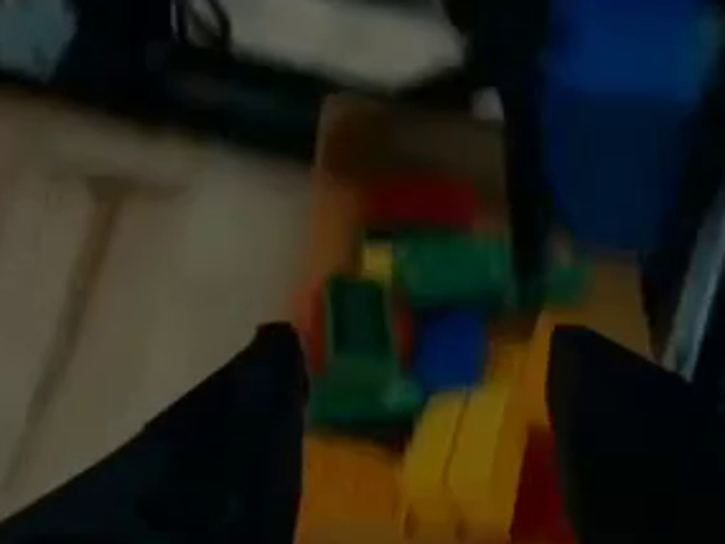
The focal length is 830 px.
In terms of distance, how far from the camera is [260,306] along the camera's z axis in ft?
1.49

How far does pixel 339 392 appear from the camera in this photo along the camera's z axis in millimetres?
395

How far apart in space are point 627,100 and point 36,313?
0.33m

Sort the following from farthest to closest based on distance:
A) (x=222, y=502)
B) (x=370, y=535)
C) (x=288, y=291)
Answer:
(x=288, y=291)
(x=370, y=535)
(x=222, y=502)

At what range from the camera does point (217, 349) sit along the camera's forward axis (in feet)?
1.41

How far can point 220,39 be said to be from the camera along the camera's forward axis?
0.56 meters

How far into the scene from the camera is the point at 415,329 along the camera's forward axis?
42.5 centimetres

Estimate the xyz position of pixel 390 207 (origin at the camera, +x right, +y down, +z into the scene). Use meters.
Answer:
(0.017, -0.040, 0.498)

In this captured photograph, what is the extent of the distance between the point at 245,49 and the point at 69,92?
11.9cm

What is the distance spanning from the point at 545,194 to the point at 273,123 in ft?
1.13

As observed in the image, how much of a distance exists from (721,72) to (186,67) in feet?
1.32

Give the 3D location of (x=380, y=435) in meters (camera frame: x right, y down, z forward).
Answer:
(0.009, 0.079, 0.404)

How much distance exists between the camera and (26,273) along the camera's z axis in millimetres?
429

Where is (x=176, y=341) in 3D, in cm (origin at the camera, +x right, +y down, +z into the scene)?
(-9.6, 3.6, 42.7)

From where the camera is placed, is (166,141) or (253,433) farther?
(166,141)

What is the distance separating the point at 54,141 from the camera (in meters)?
0.48

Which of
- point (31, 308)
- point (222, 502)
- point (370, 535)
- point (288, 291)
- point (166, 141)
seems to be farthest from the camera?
point (166, 141)

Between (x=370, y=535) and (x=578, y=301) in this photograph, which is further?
(x=578, y=301)

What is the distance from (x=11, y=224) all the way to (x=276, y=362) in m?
0.40

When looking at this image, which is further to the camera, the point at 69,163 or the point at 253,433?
the point at 69,163

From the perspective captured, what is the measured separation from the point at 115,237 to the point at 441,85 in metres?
0.21

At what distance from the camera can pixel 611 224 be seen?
192 mm

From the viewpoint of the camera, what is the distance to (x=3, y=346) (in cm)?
40.2
